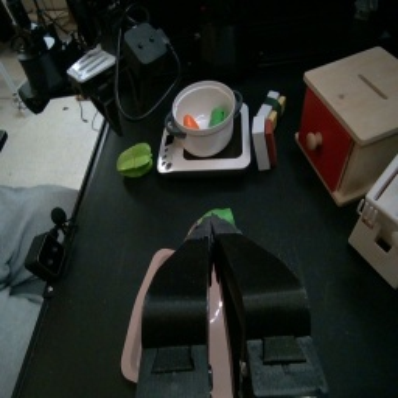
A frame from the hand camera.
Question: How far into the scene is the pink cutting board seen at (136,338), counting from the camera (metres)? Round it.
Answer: The pink cutting board seen at (136,338) sits about 0.31 metres away.

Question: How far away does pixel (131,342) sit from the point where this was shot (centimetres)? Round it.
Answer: About 30 centimetres.

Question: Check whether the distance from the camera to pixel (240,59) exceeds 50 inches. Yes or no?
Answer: no

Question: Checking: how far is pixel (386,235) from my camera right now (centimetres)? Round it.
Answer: Roughly 29 centimetres from the viewpoint.

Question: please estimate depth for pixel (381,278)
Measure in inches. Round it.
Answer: Estimated at 13 inches.

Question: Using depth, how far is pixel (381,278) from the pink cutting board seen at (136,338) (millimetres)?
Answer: Close to 324 millimetres.

